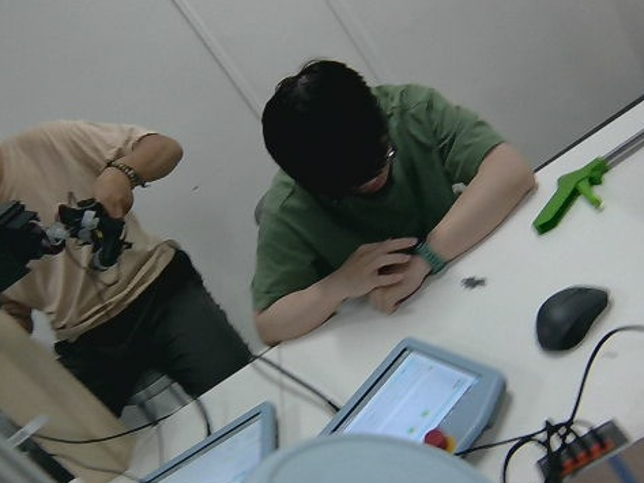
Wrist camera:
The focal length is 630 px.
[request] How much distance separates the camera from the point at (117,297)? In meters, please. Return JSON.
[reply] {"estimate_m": 1.553}
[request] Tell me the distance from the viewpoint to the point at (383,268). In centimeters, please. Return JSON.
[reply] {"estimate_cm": 109.5}
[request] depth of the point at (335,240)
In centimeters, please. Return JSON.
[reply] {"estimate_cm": 124.9}
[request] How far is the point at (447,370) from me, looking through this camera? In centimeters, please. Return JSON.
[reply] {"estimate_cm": 84.9}
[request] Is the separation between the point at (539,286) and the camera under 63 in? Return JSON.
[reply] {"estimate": true}
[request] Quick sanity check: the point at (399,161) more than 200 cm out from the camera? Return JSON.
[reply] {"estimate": false}
